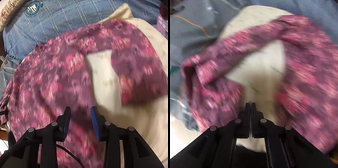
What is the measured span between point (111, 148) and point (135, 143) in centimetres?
2.5

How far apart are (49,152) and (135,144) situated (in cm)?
7.3

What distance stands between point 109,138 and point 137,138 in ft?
0.102

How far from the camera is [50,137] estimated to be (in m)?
0.054

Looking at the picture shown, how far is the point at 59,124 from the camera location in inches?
3.01

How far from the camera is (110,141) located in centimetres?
5.3

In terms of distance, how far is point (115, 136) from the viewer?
0.188 feet

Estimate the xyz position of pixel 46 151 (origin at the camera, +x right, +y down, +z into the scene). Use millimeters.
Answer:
(-27, 50, 39)

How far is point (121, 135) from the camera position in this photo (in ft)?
0.208

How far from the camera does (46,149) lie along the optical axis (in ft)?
0.132

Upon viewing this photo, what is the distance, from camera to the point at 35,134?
0.059m

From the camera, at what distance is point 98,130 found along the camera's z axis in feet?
0.234

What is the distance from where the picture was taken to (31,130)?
2.33 inches

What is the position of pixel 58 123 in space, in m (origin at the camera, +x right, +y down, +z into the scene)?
(-0.027, 0.044, 0.078)

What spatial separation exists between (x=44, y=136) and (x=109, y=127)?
65 mm

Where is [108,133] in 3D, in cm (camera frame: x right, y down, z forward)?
(2.5, 4.7, 6.3)
